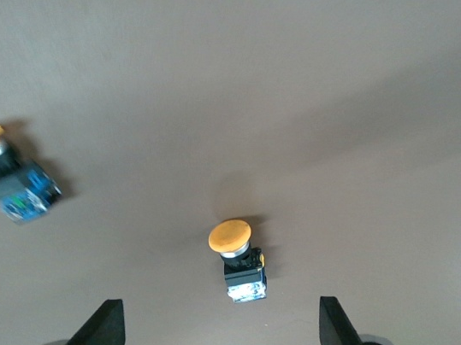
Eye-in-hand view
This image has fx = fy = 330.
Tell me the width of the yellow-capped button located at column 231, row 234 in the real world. The yellow-capped button located at column 231, row 234: about 3.6 centimetres.
